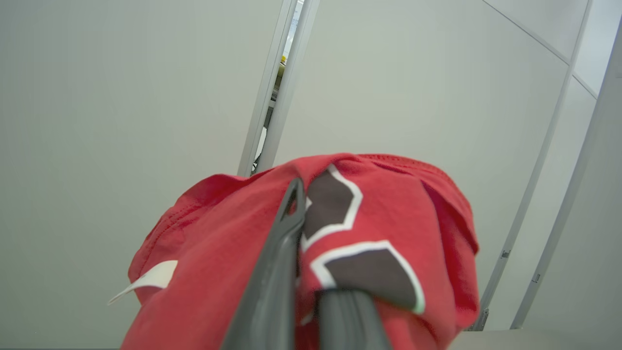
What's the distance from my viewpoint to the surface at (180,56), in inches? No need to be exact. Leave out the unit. 18
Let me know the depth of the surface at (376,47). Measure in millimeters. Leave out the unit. 597
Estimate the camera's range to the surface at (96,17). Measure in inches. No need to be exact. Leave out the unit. 16
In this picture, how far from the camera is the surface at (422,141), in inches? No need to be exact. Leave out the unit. 29
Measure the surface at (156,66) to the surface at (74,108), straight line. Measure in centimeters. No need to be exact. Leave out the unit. 17
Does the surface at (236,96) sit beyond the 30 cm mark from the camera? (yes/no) Yes
